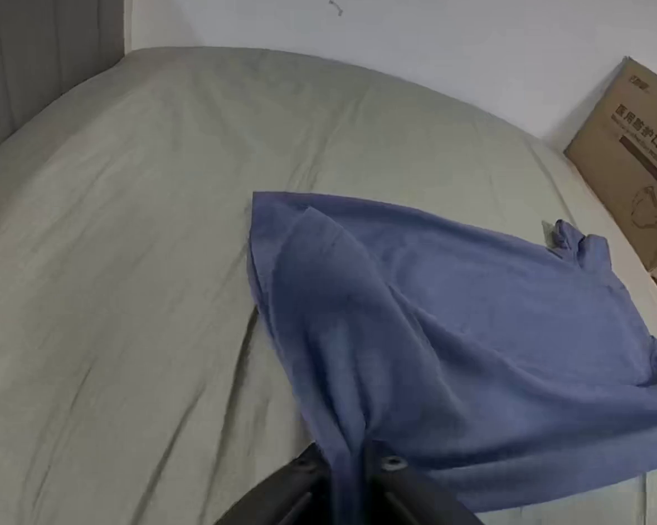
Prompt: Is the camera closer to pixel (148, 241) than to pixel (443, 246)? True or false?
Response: true

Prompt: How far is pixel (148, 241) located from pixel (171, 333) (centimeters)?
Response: 9.3 cm

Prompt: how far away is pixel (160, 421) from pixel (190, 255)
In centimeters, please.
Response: 13.2 cm

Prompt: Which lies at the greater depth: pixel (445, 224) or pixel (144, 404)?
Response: pixel (445, 224)

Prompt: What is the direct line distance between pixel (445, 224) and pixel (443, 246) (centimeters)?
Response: 2.2 cm

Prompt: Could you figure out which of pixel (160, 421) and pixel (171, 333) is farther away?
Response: pixel (171, 333)

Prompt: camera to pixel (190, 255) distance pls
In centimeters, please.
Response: 24.5 cm

